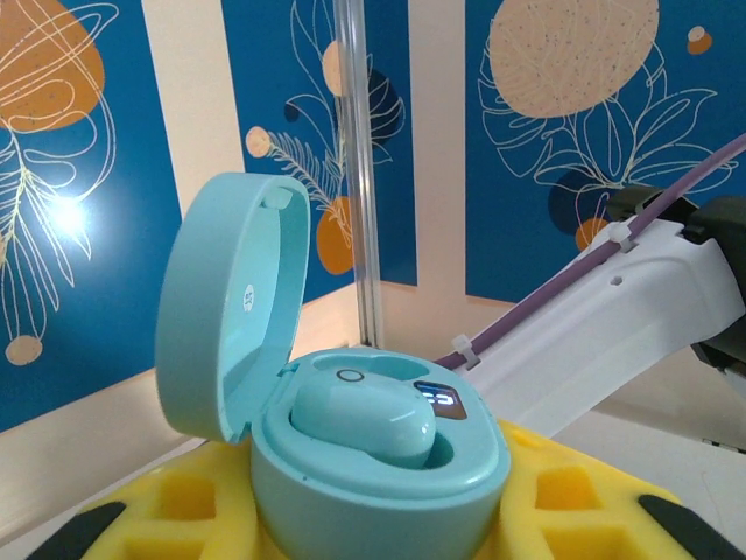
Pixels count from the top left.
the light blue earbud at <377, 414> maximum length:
2.2 centimeters
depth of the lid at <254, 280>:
8.7 centimeters
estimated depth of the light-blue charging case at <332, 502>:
5.6 centimeters
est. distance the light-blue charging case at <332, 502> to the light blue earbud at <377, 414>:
1.3 centimeters
